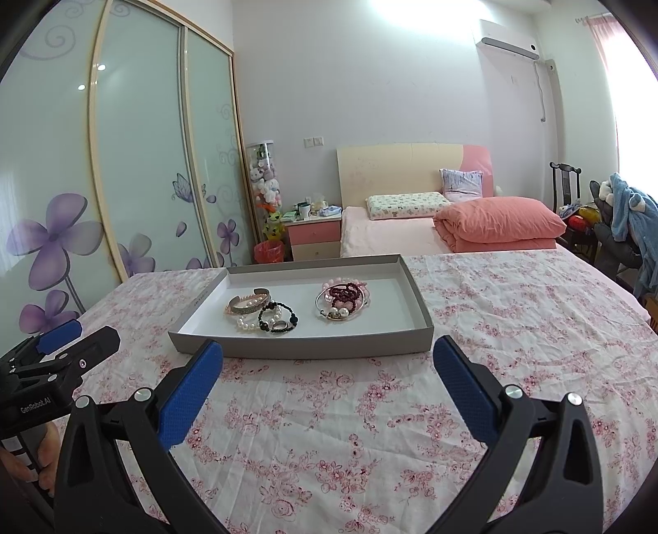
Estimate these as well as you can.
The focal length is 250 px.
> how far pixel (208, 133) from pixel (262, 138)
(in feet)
~2.1ft
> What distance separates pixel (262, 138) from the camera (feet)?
~6.9ft
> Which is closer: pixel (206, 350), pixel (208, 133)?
pixel (206, 350)
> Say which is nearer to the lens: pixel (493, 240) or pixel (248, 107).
pixel (493, 240)
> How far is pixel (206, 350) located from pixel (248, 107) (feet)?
~8.4ft
